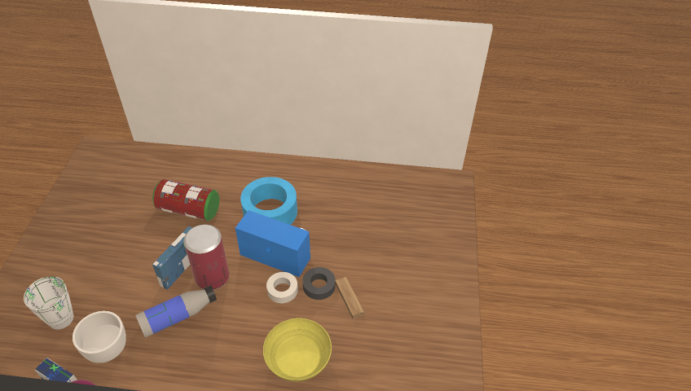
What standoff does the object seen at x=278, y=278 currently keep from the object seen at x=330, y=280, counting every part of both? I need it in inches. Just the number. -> 0.4
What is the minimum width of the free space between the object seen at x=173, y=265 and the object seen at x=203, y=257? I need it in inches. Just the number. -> 0.9
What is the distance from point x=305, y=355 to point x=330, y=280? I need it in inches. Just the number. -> 6.1
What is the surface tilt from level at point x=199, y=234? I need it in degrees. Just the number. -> 0
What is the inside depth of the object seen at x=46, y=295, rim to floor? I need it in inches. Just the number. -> 3.2
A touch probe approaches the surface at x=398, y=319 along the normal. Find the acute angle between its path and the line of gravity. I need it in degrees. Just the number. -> 0
